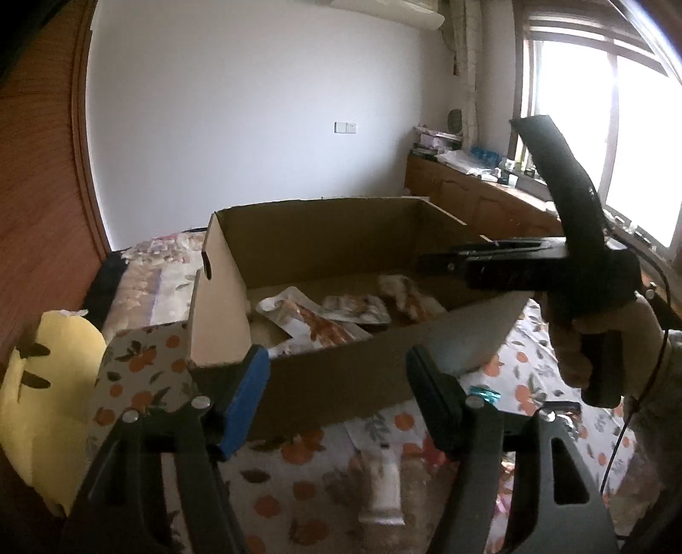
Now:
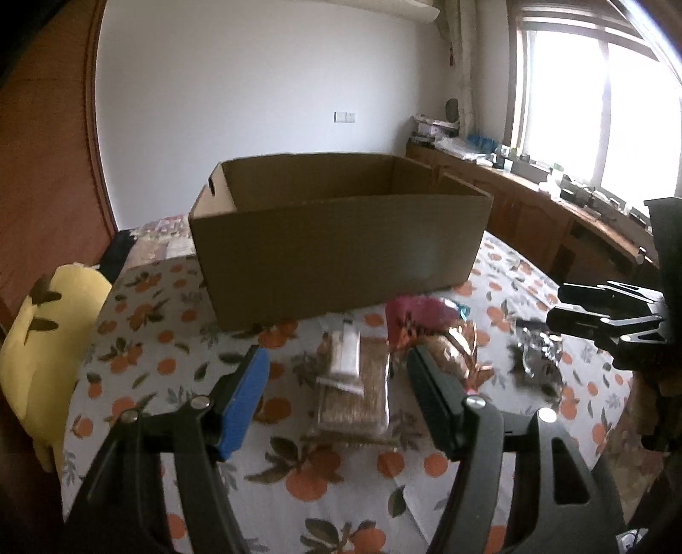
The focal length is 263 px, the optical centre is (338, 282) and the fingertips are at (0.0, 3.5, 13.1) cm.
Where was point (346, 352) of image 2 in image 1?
[387, 486]
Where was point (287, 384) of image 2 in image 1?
[320, 504]
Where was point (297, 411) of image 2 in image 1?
[335, 532]
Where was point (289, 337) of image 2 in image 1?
[316, 449]
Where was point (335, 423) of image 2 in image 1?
[377, 547]
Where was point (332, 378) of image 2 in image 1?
[374, 514]
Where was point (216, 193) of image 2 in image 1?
[213, 273]
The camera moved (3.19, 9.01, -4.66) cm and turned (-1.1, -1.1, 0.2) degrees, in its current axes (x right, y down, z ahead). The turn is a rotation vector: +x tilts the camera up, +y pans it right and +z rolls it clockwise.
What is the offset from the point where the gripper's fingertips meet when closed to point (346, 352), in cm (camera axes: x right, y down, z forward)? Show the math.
Match in image 1: (387, 486)
Lens distortion: too large to triangulate
Depth by eye ≈ 18.9 cm
Right of the camera ≈ 0.6 cm
Down from the camera ≈ 5.2 cm
From the fingertips = (right, down, depth) - fingertips = (0.6, 5.2, 18.9) - (0.0, 3.5, 13.1) = (0.6, 1.7, 5.8) cm
Is that point where the fingertips would close? no
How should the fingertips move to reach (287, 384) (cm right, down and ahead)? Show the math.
Match in image 1: (320, 504)
Lens distortion: too large to triangulate
Depth by eye ≈ 20.2 cm
Right of the camera ≈ -4.2 cm
Down from the camera ≈ 8.4 cm
From the fingertips = (right, down, depth) - fingertips = (-4.2, 8.4, 20.2) - (0.0, 3.5, 13.1) = (-4.2, 4.9, 7.1) cm
Is that point where the fingertips would close? no
